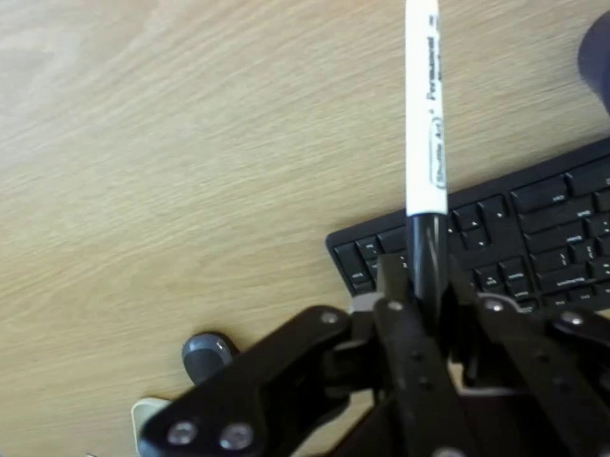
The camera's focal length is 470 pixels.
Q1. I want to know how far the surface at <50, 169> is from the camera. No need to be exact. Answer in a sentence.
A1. The surface at <50, 169> is at a depth of 17 inches.

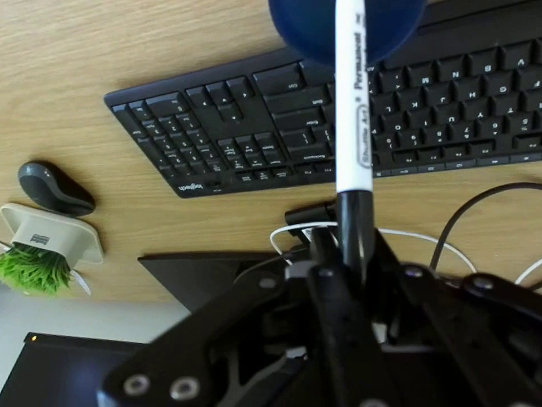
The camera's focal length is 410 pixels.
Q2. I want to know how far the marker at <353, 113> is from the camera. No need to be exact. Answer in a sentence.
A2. The marker at <353, 113> is at a depth of 6 inches.

